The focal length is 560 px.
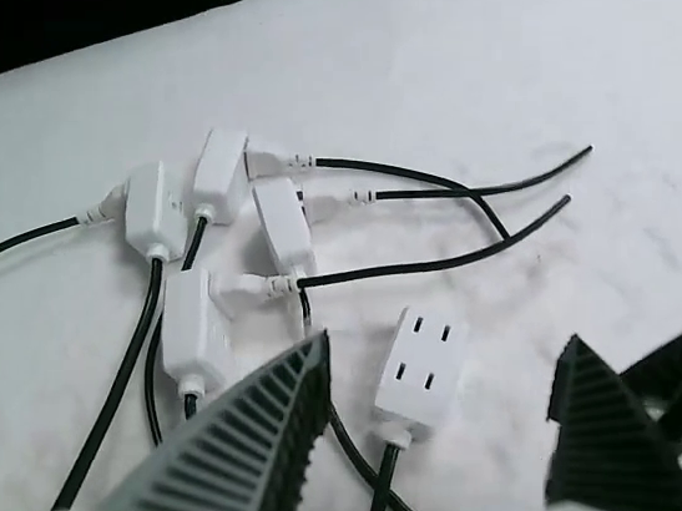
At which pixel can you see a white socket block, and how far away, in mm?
[419,367], 222 mm

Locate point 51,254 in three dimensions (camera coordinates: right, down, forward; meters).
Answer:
(-0.157, -0.001, 0.314)

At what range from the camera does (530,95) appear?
13.15 inches

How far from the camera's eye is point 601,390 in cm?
10.1

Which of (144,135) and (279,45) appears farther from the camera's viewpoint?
(279,45)

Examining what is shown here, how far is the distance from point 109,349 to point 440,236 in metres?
0.169

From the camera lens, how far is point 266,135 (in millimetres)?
347

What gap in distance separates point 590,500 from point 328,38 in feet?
1.224

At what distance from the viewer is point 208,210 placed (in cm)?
28.9

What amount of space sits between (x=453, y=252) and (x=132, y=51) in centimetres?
29.6

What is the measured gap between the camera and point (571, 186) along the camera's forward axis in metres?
0.289

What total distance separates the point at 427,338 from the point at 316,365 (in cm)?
12.6

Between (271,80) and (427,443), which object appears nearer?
(427,443)

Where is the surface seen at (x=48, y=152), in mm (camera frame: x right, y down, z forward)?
(-186, -66, 367)

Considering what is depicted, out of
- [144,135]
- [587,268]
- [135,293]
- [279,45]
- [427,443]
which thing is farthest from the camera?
[279,45]

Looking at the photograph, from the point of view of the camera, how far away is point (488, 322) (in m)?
0.251

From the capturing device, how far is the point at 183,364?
0.229 meters

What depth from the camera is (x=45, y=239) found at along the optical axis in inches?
12.67
